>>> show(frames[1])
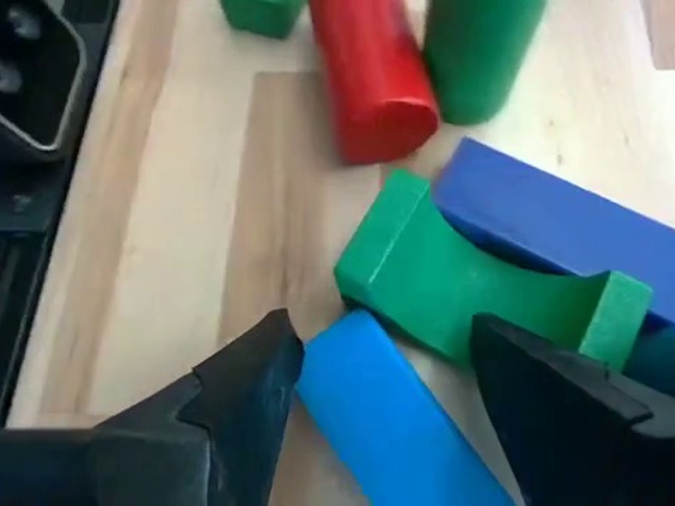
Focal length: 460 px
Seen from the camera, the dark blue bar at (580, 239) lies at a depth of 0.10 m.
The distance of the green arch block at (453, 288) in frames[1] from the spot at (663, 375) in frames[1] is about 0.04 m.
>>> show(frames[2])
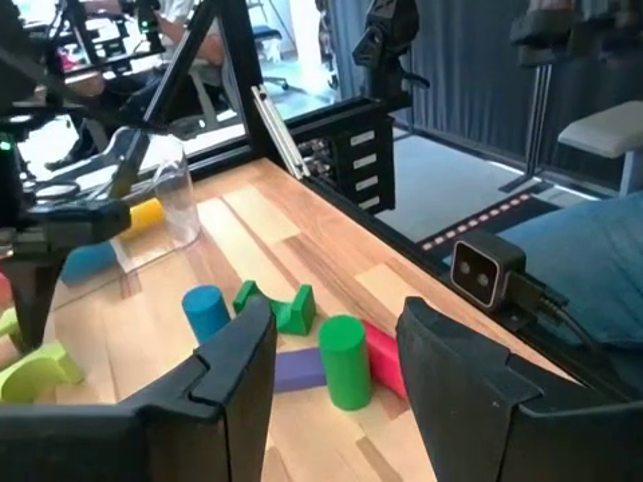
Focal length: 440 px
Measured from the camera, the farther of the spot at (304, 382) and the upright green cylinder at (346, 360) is the spot at (304, 382).
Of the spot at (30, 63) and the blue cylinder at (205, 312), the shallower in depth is the spot at (30, 63).
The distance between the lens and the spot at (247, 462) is 0.07 m.
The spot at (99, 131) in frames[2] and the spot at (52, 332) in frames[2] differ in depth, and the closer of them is the spot at (52, 332) in frames[2].
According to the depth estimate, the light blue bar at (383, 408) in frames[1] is 0.10 m from the camera.
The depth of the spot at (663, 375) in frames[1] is 0.08 m.
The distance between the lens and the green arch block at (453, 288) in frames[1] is 0.11 m.
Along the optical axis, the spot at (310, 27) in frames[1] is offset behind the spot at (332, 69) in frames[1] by 0.03 m.
